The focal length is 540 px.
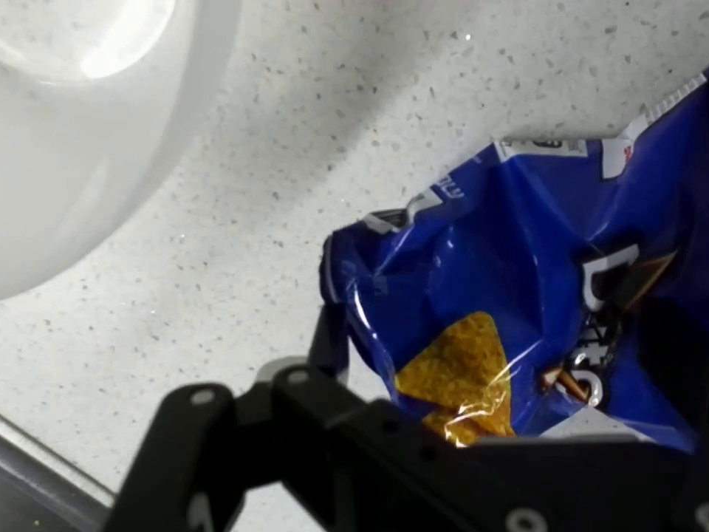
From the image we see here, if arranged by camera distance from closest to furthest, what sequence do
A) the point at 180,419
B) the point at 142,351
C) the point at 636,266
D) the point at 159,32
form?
1. the point at 180,419
2. the point at 636,266
3. the point at 159,32
4. the point at 142,351

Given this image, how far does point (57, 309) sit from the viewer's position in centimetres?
26.0

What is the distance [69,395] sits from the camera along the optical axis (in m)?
0.281

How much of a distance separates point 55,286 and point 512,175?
20.7 cm

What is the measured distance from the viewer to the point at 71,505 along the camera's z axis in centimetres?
30.6

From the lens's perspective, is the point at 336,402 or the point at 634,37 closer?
the point at 336,402

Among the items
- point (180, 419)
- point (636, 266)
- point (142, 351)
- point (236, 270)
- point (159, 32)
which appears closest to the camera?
point (180, 419)

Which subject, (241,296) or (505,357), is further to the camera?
(241,296)

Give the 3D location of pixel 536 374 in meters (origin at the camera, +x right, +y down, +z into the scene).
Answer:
(0.058, 0.035, 0.169)

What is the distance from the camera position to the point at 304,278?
0.227m

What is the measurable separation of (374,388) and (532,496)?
170mm

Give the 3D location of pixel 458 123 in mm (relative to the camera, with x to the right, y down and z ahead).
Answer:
(37, -50, 190)

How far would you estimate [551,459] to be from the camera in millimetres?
90

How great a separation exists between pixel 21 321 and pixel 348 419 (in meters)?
0.232

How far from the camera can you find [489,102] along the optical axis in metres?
0.185

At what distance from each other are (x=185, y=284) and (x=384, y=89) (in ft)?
0.393

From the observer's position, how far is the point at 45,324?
0.265 meters

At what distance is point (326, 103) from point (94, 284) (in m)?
0.135

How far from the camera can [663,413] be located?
0.163 metres

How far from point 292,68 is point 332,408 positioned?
0.134 meters

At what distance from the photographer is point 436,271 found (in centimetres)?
16.5

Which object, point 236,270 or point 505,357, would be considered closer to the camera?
point 505,357

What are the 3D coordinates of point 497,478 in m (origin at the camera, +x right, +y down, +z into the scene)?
(0.020, 0.030, 0.076)
